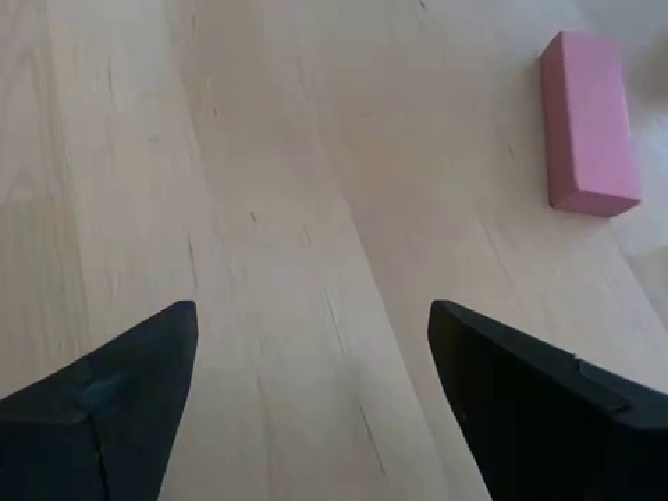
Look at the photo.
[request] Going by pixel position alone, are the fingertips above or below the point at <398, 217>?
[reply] In the picture, the fingertips are below the point at <398, 217>.
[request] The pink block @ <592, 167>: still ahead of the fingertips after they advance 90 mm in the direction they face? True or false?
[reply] false
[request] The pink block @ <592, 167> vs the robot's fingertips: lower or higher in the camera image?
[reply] In the camera image, the pink block @ <592, 167> appears higher than the robot's fingertips.
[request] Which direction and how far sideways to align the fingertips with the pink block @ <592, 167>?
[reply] Estimate: 4.0 in to the right.
